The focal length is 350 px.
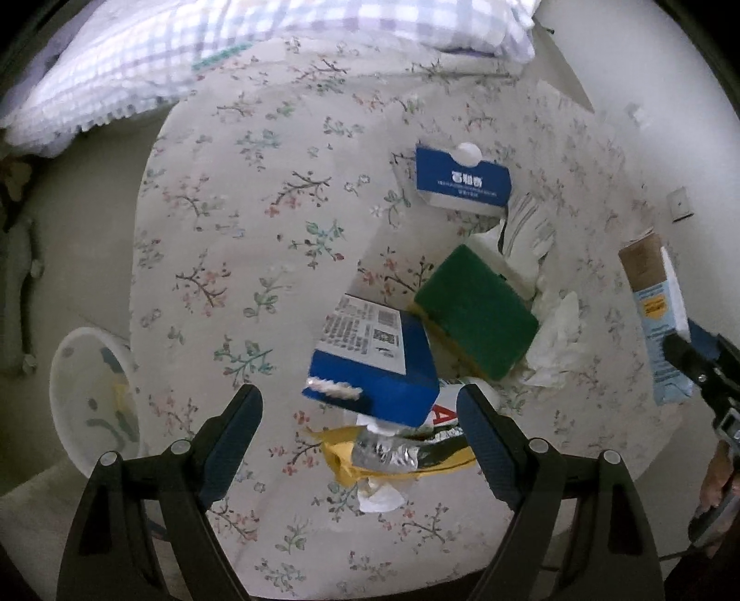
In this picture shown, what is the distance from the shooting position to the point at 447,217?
0.729 ft

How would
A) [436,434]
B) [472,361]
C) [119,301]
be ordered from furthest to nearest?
1. [119,301]
2. [472,361]
3. [436,434]

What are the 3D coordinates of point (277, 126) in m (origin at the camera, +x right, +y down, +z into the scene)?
(-0.081, -0.178, 0.225)

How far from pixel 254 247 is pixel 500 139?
0.887 feet

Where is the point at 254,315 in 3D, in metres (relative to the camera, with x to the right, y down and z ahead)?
(-0.078, 0.002, 0.201)

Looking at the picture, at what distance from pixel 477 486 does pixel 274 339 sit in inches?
7.92

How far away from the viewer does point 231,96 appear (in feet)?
0.73

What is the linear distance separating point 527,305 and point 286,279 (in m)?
0.20

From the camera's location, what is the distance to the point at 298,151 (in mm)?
221

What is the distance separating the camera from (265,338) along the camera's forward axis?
19.9 cm

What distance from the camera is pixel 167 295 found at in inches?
7.91

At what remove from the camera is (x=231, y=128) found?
0.732 feet

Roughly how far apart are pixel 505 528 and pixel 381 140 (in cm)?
37.5

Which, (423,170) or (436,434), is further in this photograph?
(423,170)

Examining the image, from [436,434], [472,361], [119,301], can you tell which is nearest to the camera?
[436,434]

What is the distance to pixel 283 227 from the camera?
0.691 ft

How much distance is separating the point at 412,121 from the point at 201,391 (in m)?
0.30

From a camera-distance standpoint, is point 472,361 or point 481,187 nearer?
point 472,361

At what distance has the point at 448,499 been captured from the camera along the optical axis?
0.621 ft

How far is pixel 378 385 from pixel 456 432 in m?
0.07

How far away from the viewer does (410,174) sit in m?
0.23

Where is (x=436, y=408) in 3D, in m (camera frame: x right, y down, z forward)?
(0.042, 0.054, 0.152)

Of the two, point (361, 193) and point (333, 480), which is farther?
point (361, 193)
